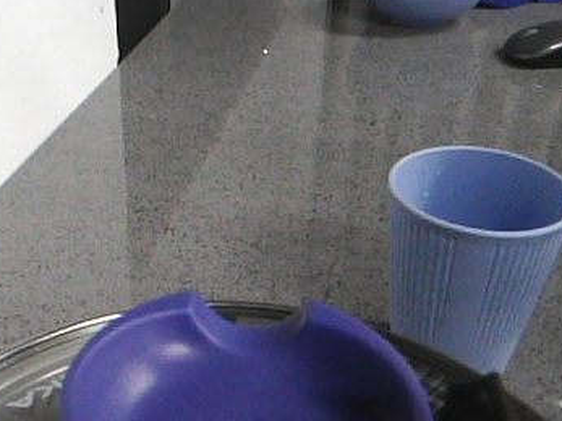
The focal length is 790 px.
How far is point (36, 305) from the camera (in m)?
0.457
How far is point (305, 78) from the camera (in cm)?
74.6
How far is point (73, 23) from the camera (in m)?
0.674
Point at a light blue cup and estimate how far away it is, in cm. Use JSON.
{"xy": [481, 216], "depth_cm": 40.2}
